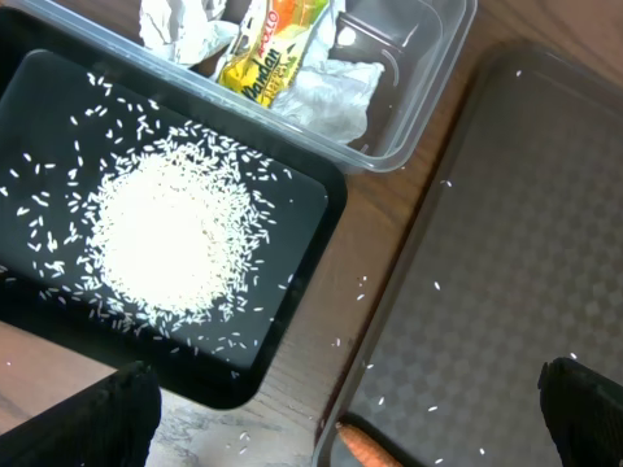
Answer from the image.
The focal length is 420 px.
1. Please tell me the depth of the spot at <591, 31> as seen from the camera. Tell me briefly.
Estimated at 14 inches.
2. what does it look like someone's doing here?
moving or sorting rice-like grains
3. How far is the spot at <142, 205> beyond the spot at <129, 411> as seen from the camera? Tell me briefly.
10 inches farther.
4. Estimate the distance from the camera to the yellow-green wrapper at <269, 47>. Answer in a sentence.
The yellow-green wrapper at <269, 47> sits about 12 inches away.
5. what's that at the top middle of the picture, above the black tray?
a clear plastic container with wrappers in it
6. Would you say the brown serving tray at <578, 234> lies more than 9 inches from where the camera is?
yep
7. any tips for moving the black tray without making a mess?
keep it level and move it slowly so the loose pile doesn't slide out.
